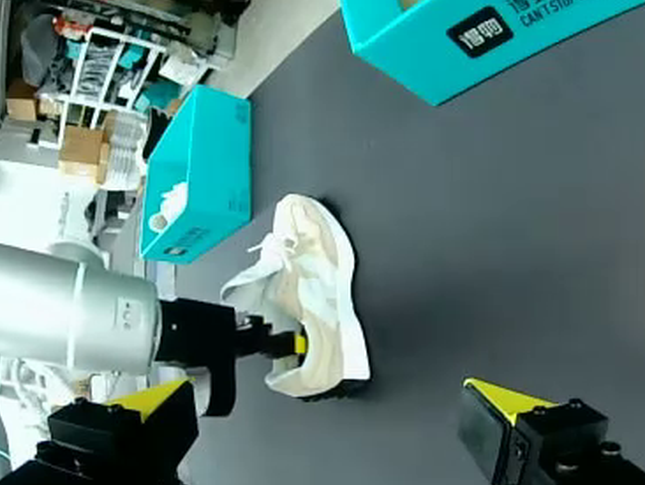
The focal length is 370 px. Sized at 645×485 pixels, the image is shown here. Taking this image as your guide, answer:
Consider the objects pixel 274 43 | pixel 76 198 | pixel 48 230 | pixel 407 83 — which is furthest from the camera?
pixel 76 198

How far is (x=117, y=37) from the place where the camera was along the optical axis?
103.69 inches

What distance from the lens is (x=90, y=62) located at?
285.2 centimetres

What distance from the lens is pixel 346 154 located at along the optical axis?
1.745 feet

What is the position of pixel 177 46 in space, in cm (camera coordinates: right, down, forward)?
(-134.8, -181.3, 289.6)

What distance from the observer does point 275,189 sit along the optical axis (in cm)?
66.5

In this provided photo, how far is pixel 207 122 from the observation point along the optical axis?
708 mm

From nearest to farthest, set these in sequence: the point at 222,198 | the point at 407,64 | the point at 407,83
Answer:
the point at 407,64 → the point at 407,83 → the point at 222,198

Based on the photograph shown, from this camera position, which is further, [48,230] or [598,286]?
[48,230]

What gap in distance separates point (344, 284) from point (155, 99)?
3912 millimetres

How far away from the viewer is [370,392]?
437mm

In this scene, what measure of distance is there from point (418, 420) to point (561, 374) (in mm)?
173

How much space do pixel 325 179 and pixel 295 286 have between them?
0.198m

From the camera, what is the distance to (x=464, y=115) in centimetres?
38.4

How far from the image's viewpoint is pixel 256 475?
613mm

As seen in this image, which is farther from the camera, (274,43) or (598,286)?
(274,43)

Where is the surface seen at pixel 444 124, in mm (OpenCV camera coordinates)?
(143, -140, 404)

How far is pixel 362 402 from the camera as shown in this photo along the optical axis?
0.444 metres

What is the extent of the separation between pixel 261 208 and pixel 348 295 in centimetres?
30.0

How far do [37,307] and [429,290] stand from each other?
1.263 feet

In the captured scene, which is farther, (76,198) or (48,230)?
(76,198)

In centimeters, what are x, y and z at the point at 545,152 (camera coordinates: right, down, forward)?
(21.7, -8.9, 30.7)

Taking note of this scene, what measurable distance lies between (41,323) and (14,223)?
495.1 centimetres
